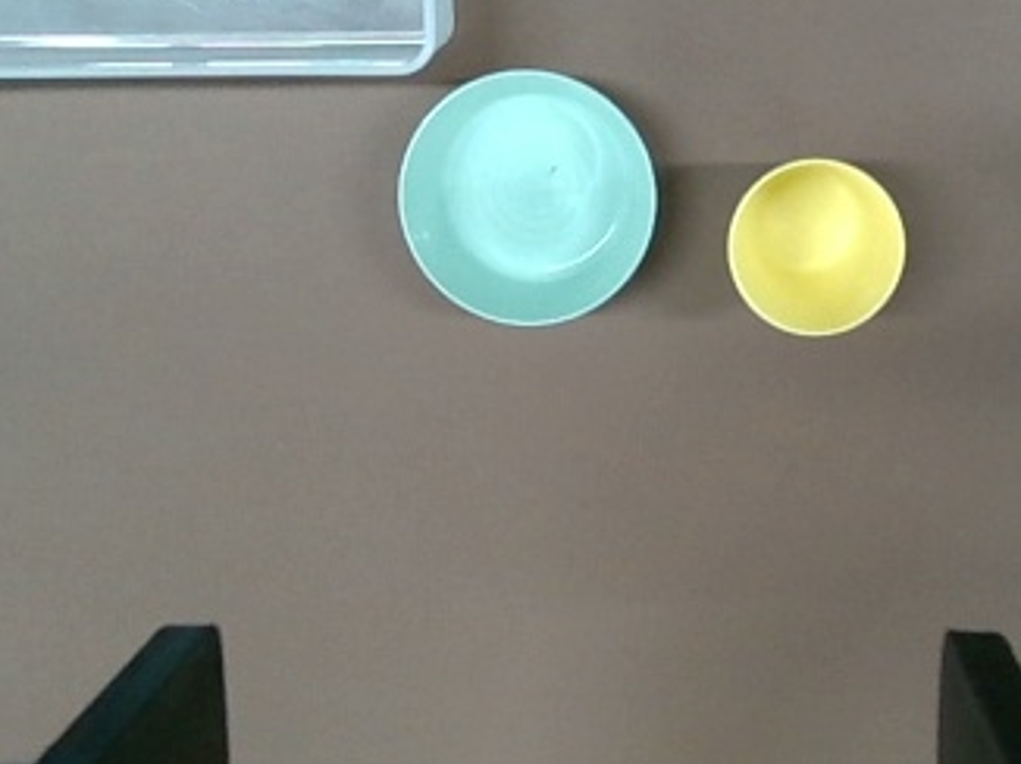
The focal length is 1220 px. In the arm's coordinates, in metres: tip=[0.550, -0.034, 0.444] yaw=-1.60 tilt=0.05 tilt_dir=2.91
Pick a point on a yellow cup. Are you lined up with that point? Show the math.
Yellow cup: pixel (818, 233)
Going straight down, the gripper lands at: (646, 257)
Error right in the image ≈ 0.080 m
Error up in the image ≈ 0.011 m
Image right, in the arm's axes = (cos(yaw), sin(yaw)) = (cos(-1.60), sin(-1.60)) = (-0.029, -1.000)
Image up, in the arm's axes = (-sin(yaw), cos(yaw)) = (1.000, -0.029)
Move = error right × image right + error up × image up = 0.080 × (-0.029, -1.000) + 0.011 × (1.000, -0.029) = (0.009, -0.080) m
Target = tip + move = (0.550, -0.034) + (0.009, -0.080) = (0.559, -0.114) m
Distance to move = √(0.009² + (-0.080)²) = 0.081 m
Lined up (within 0.02 m)? 0.081 ≥ 0.02, so no
